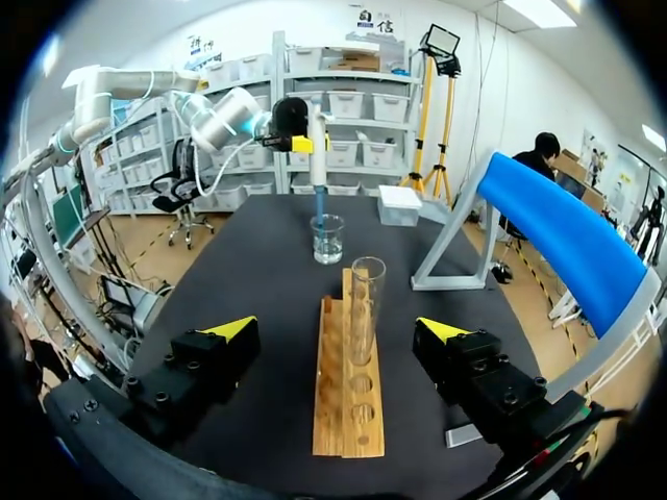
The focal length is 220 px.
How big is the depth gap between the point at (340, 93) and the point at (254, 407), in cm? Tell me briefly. With the point at (254, 407) set to zero depth, the point at (340, 93) sits at 122.0cm.
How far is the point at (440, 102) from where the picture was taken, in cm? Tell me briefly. The distance between the lens and the point at (440, 102) is 175.2cm.
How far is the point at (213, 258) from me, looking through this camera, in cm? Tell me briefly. Measured from the camera, the point at (213, 258) is 44.4cm away.
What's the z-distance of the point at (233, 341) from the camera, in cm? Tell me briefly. From where the picture was taken, the point at (233, 341) is about 7.6cm away.
